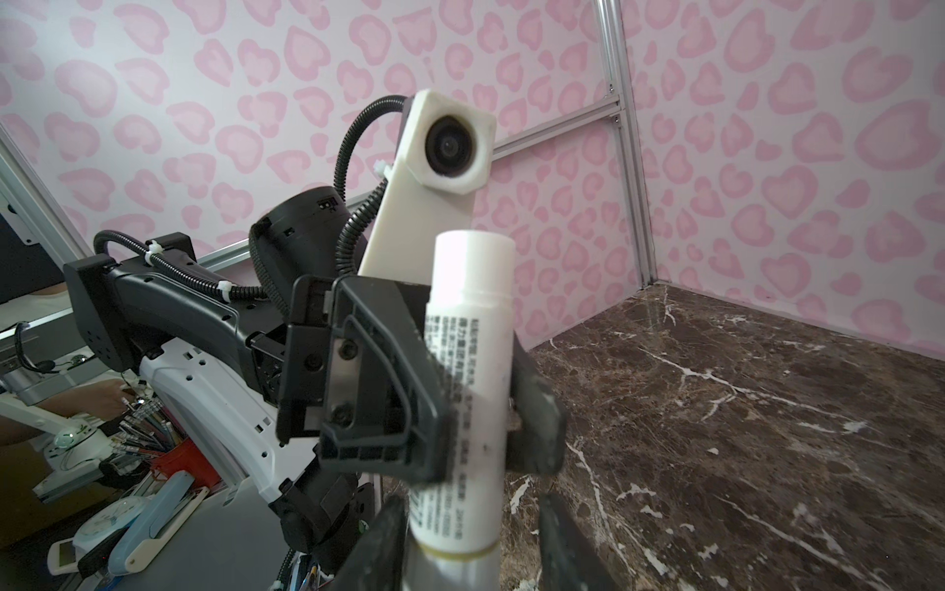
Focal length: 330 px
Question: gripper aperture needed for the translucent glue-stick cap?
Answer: 2.2 centimeters.

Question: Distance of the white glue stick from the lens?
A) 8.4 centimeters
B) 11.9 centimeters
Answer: A

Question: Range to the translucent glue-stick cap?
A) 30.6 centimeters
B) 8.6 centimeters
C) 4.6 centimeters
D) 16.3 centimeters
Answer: B

